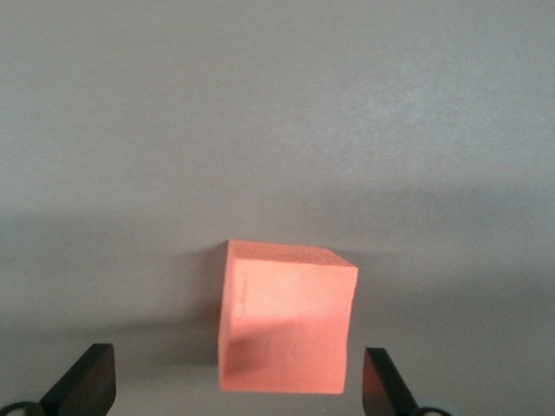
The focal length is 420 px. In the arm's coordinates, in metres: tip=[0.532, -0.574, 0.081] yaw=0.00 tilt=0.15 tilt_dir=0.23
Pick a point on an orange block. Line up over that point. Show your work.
Orange block: pixel (288, 293)
Going straight down, the gripper lands at: (235, 346)
Gap right in the picture ~ 0.024 m
Gap up in the picture ~ 0.023 m
Picture right, in the arm's axes = (cos(yaw), sin(yaw)) = (cos(0.00), sin(0.00)) = (1.000, 0.000)
Picture up, in the arm's axes = (-sin(yaw), cos(yaw)) = (0.000, 1.000)
Move = gap right * picture right + gap up * picture up = 0.024 * (1.000, 0.000) + 0.023 * (0.000, 1.000) = (0.024, 0.023) m
Goal = tip + move = (0.532, -0.574) + (0.024, 0.023) = (0.556, -0.551) m
Distance to move = sqrt(0.024**2 + 0.023**2) = 0.033 m
Lined up already (within 0.02 m)? 0.033 >= 0.02, so no
